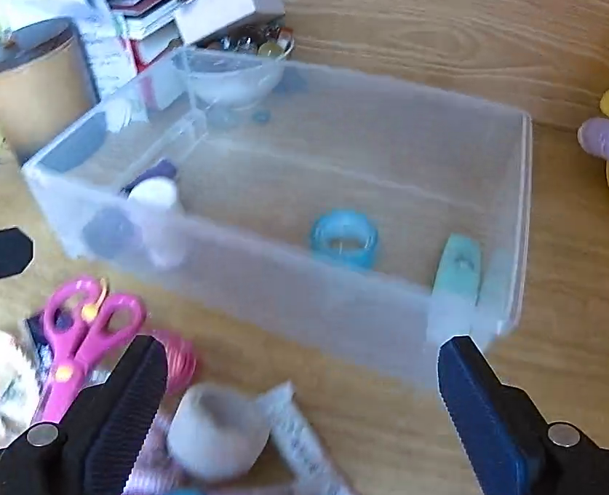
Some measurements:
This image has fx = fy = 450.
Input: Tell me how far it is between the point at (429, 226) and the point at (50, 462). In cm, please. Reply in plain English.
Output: The vector from the point at (429, 226) to the point at (50, 462) has a length of 25.7 cm.
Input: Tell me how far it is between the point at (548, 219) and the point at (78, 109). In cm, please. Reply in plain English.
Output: The vector from the point at (548, 219) to the point at (78, 109) has a length of 36.9 cm.
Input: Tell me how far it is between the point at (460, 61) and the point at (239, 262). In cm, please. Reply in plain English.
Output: The vector from the point at (460, 61) to the point at (239, 262) has a length of 29.0 cm.
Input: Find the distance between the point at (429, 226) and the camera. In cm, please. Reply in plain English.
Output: From where the picture was taken, the point at (429, 226) is about 28.2 cm away.
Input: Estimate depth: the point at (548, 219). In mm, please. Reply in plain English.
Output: Relative to the camera, the point at (548, 219) sits at a depth of 284 mm.
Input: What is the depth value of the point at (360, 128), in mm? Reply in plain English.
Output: The camera is separated from the point at (360, 128) by 302 mm.
